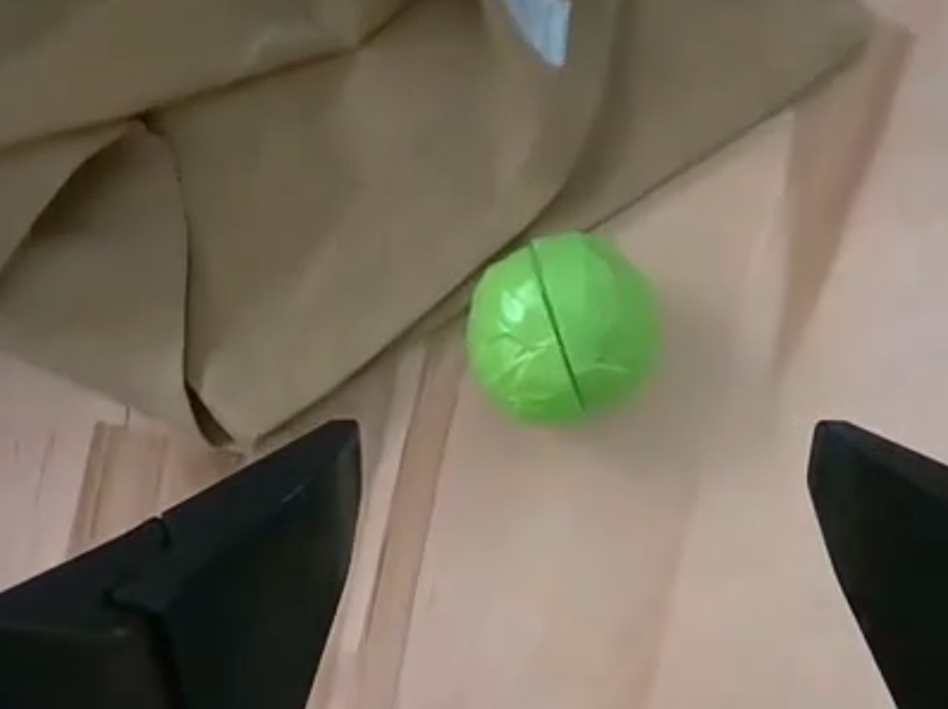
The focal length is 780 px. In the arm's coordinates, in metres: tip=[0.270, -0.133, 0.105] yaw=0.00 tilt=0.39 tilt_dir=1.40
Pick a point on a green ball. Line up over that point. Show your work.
Green ball: pixel (562, 335)
Where the gripper would land: (547, 412)
Gap right in the picture: about 0.003 m
Gap up in the picture: about 0.020 m
Picture right, in the arm's axes = (cos(yaw), sin(yaw)) = (cos(0.00), sin(0.00)) = (1.000, 0.000)
Picture up, in the arm's axes = (-sin(yaw), cos(yaw)) = (0.000, 1.000)
Move = gap right * picture right + gap up * picture up = 0.003 * (1.000, 0.000) + 0.020 * (0.000, 1.000) = (0.003, 0.020) m
Goal = tip + move = (0.270, -0.133) + (0.003, 0.020) = (0.273, -0.113) m
Distance to move = sqrt(0.003^2 + 0.020^2) = 0.02022 m
Lined up before moving (within 0.02 m)? 0.02022 >= 0.02, so no
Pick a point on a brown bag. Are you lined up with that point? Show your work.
Brown bag: pixel (175, 120)
Where the gripper would land: (547, 412)
Gap right in the picture: about -0.104 m
Gap up in the picture: about 0.082 m
Picture right, in the arm's axes = (cos(yaw), sin(yaw)) = (cos(0.00), sin(0.00)) = (1.000, 0.000)
Picture up, in the arm's axes = (-sin(yaw), cos(yaw)) = (0.000, 1.000)
Move = gap right * picture right + gap up * picture up = -0.104 * (1.000, 0.000) + 0.082 * (0.000, 1.000) = (-0.104, 0.082) m
Goal = tip + move = (0.270, -0.133) + (-0.104, 0.082) = (0.166, -0.051) m
Distance to move = sqrt((-0.104)^2 + 0.082^2) = 0.132 m
Lined up (within 0.02 m)? 0.132 >= 0.02, so no
